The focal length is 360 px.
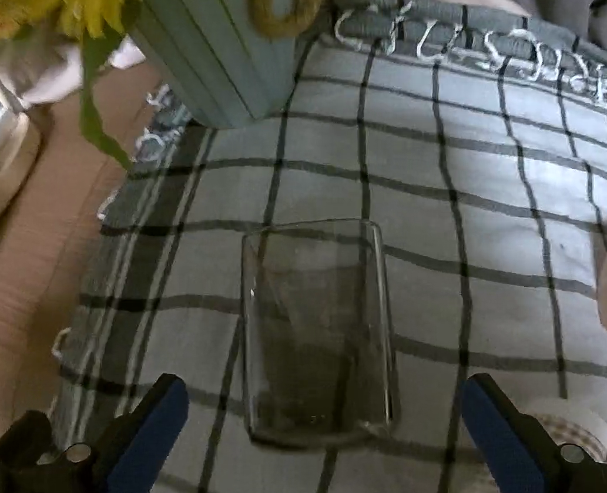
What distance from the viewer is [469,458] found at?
0.143 meters

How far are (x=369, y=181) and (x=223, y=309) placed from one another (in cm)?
12.2

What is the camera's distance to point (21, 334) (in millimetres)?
218

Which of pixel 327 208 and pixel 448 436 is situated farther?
pixel 327 208

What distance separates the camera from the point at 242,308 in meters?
0.198

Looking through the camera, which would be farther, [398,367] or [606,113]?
[606,113]

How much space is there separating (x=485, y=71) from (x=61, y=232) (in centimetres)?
40.3

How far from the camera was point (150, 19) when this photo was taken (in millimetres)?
164

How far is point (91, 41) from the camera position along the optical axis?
0.115m

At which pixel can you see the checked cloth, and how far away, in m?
(493, 202), 0.212 m

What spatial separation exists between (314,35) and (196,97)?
14.2 centimetres

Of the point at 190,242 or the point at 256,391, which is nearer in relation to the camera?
the point at 256,391

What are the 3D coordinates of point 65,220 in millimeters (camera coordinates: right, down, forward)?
(-206, -27, 265)

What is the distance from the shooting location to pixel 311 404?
0.169 metres

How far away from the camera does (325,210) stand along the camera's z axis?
0.732ft

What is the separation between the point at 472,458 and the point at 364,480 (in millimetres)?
56

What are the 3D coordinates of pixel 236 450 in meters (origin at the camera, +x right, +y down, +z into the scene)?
(-0.035, 0.103, 0.161)

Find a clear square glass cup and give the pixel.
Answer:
(317, 337)

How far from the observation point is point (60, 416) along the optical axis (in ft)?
0.583
